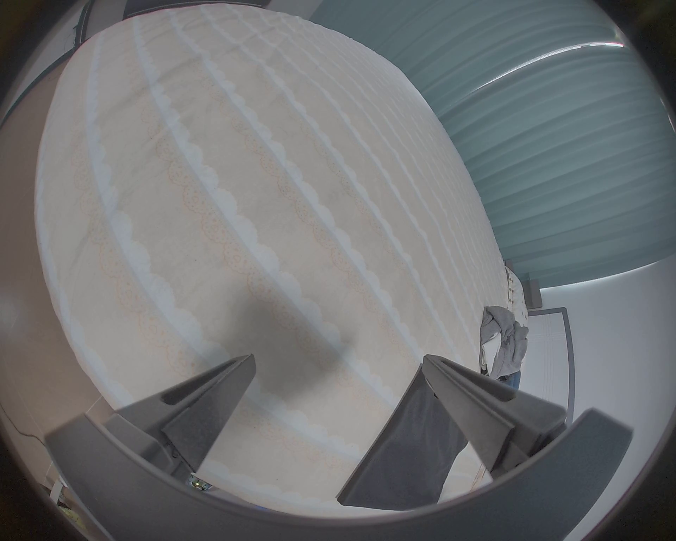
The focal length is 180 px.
Operator: Which is nearer to the camera, would you say: the spot at (480, 206) or the spot at (448, 388)?
Robot: The spot at (448, 388).
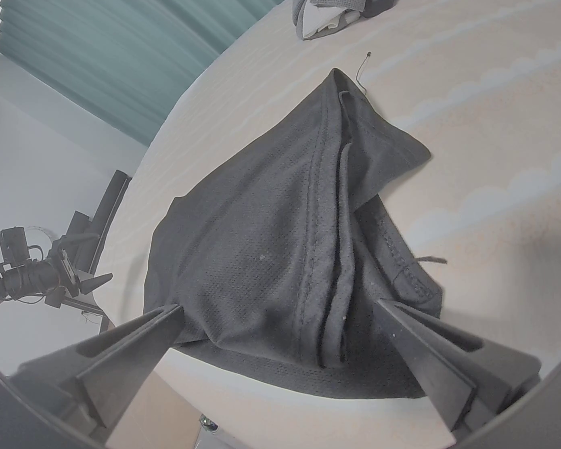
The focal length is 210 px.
Operator: Which is nearer to the camera, would you say: the spot at (301, 78) or the spot at (180, 131)?
Robot: The spot at (301, 78).
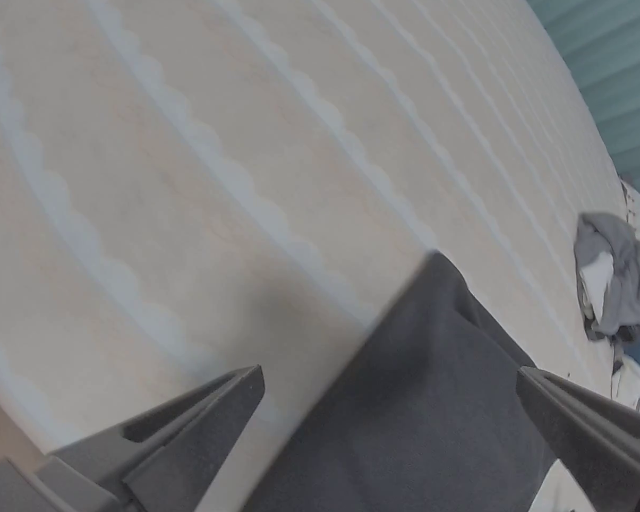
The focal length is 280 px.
Operator: Which is nearer to the camera, would you say: the spot at (310, 407) or the spot at (423, 104)?
Robot: The spot at (310, 407).
